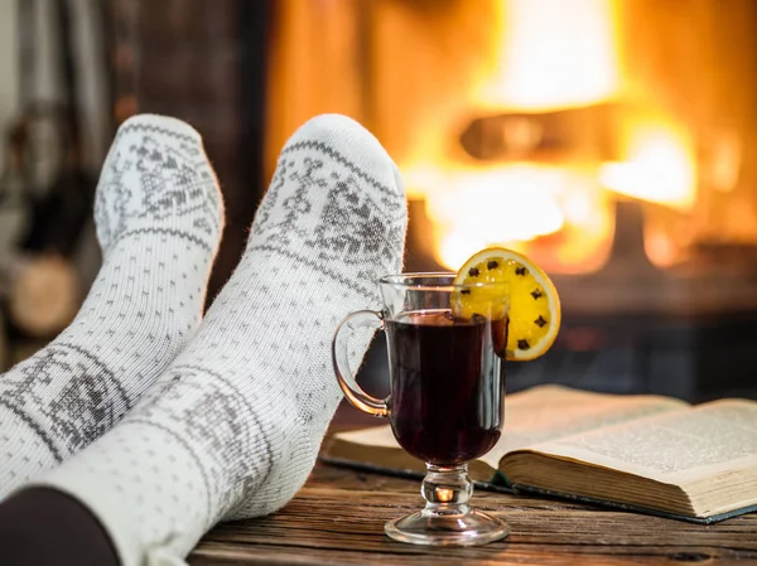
the glass mug broader than 2 inches
(yes/no) -> Yes.
Measure longest side of the glass mug. A rough figure will do. -> Approximately 6 inches.
Can the hand, opened 4 inches, get around the red wine liquid? (yes/no) -> Yes.
Check whether the width of the orange slice is under 1 inch. (yes/no) -> No.
